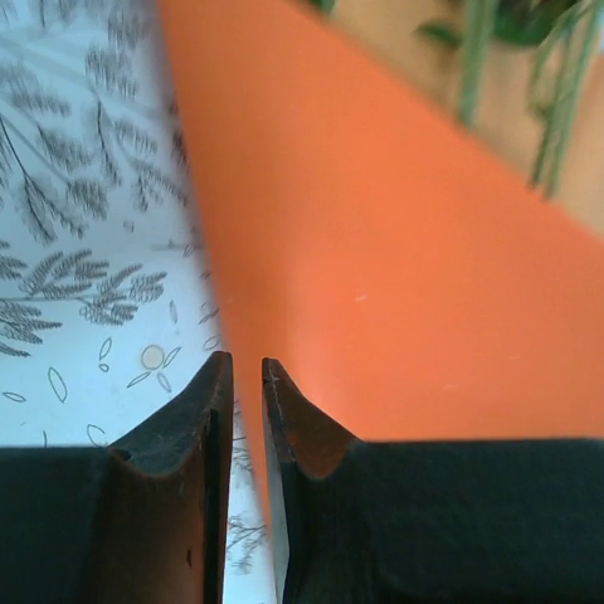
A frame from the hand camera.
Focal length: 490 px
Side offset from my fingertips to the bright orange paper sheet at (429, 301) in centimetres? right: 10.0
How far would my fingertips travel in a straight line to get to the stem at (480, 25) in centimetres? 22.9
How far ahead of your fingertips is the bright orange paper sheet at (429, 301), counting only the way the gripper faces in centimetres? 9.4
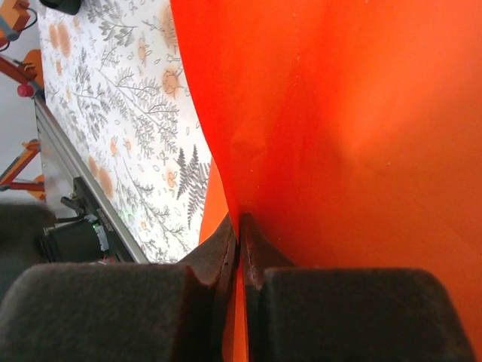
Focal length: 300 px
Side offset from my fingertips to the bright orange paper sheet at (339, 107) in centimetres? right: 4.5
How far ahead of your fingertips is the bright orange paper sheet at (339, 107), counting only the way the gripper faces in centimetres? 3.0
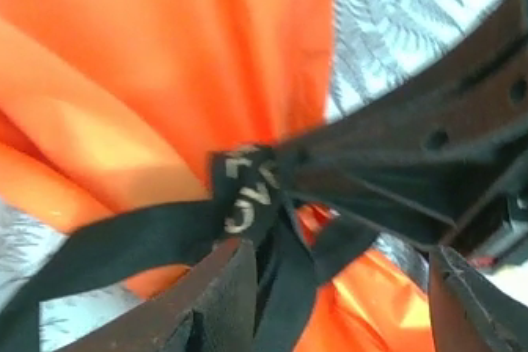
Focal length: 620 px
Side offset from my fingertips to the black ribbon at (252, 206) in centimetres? left: 3.0
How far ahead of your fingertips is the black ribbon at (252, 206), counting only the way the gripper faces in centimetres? 4.5
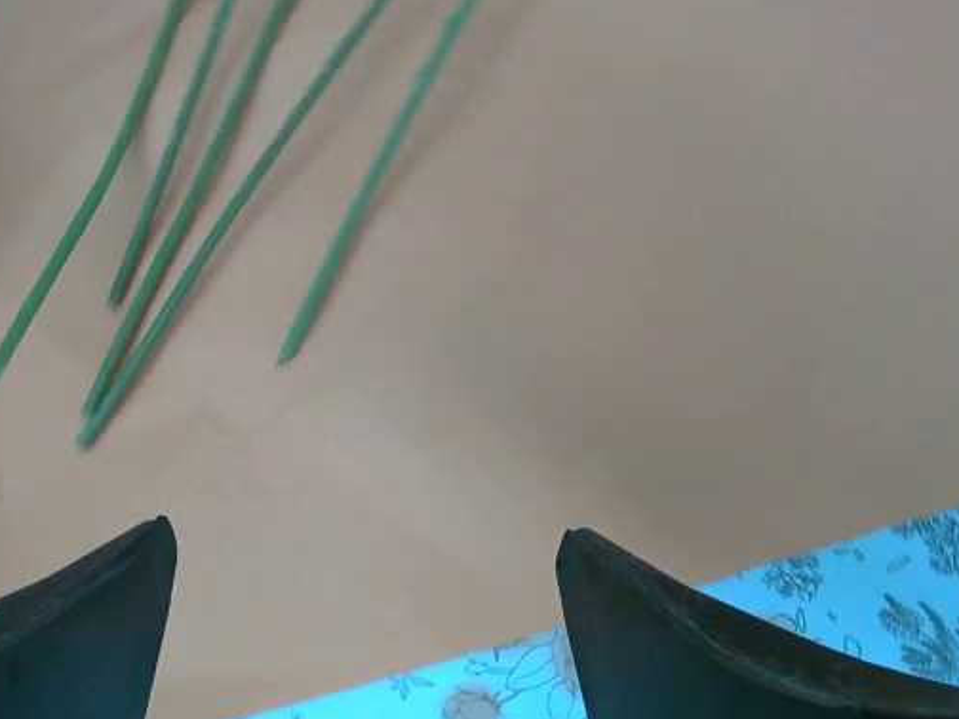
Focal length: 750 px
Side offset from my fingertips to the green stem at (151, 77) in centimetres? left: 8.9
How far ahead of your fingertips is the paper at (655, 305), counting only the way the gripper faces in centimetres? 12.2
